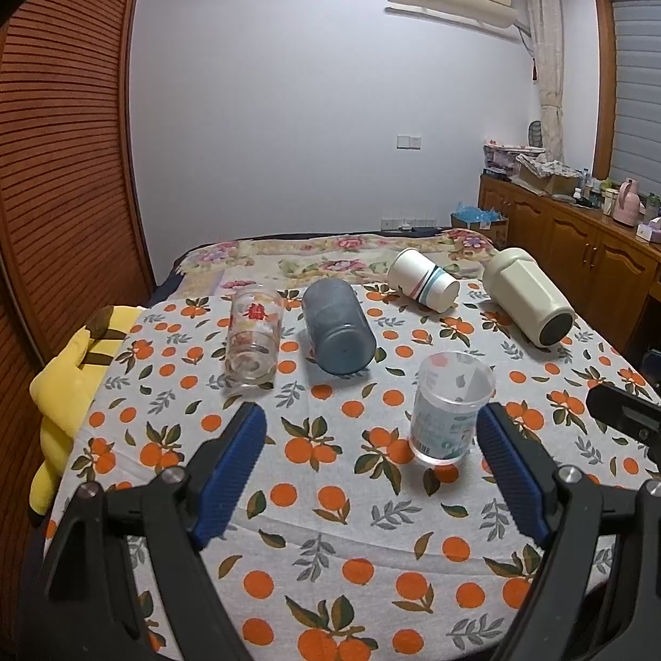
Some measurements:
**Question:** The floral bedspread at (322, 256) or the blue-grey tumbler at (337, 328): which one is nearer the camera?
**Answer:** The blue-grey tumbler

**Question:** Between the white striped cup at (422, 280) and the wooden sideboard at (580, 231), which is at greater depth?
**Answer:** The wooden sideboard

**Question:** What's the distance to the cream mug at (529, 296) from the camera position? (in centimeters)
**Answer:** Around 38.7 centimeters

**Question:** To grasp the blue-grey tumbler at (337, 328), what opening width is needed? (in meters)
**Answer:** Around 0.062 meters

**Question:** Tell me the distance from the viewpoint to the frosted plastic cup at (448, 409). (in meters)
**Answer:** Around 0.216 meters

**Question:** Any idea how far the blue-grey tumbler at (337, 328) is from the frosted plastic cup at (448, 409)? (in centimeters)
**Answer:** Around 14.3 centimeters

